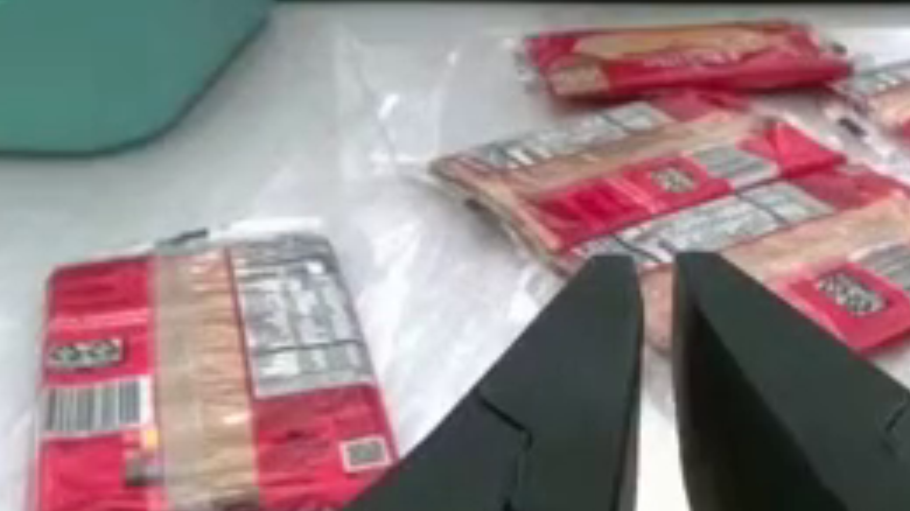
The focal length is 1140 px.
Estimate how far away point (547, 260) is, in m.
0.438
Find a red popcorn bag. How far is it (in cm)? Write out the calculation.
Location: (215, 425)
Edge pixels: (44, 384), (373, 377)
Span in the image = √((373 - 44)² + (384 - 377)²) = 329 px
Real span ≈ 10.2 cm
Distance = focal length × real span / span in the image = 1140 × 10.2 / 329 = 35.3 cm
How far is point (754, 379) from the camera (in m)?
0.078
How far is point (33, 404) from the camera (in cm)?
36.5
